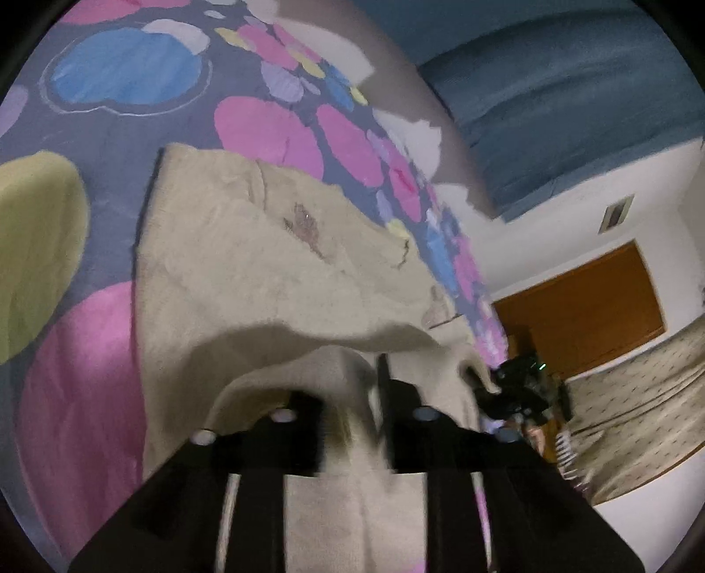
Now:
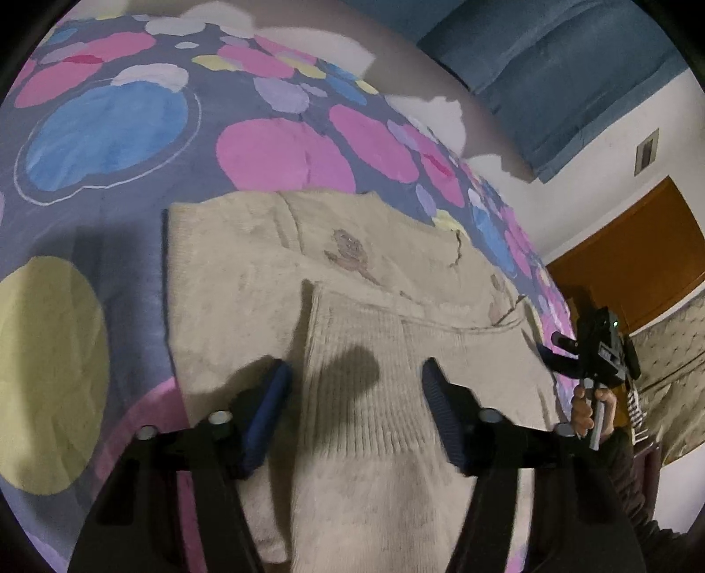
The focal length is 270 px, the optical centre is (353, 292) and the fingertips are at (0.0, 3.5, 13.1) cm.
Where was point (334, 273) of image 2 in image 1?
[287, 236]
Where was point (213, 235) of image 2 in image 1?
[195, 175]
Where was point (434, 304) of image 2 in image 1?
[371, 290]
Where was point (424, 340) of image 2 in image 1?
[356, 316]
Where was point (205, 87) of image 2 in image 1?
[219, 58]
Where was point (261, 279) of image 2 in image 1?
[225, 220]
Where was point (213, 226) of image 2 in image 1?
[197, 169]
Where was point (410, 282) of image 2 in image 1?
[352, 265]
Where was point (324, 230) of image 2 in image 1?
[287, 201]
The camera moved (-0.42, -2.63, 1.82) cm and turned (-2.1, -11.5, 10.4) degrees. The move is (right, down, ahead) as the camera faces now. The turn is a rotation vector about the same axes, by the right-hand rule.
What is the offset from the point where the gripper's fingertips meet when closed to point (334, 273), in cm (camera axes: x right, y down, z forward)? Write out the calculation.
Match in image 1: (287, 236)
Lens distortion: small
With the camera's turn undone = (287, 236) rotated by (2.1, 11.5, -10.4) degrees = (332, 235)
Parallax in y = 235 - 273 = -38 px
Pixels from centre = 235 - 292 = -57 px
Depth = (focal length * move down - pixels from centre * move ahead) / parallax = (270 * (-2.63) - (-57) * 1.82) / (-38) = (-710.1 - (-103.74)) / (-38) = -606.36 / (-38) = 16.0 cm
Right of the camera = (x - centre x) * depth / focal length = (334 - 353) * 16.0 / 270 = -1.1 cm
Down from the camera = (y - centre y) * depth / focal length = (273 - 292) * 16.0 / 270 = -1.1 cm
From the fingertips = (right, down, depth) - fingertips = (-1.1, -1.1, 16.0) - (0.0, 3.5, 13.1) = (-1.1, -4.6, 2.9) cm
Between the fingers? no
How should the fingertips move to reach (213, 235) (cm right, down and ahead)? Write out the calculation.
Match in image 1: (195, 175)
Lens distortion: too large to triangulate
Depth ≈ 11.7 cm
Right of the camera ≈ -6.9 cm
Down from the camera ≈ -2.8 cm
From the fingertips = (right, down, depth) - fingertips = (-6.9, -2.8, 11.7) - (0.0, 3.5, 13.1) = (-6.9, -6.3, -1.4) cm
Between the fingers? no
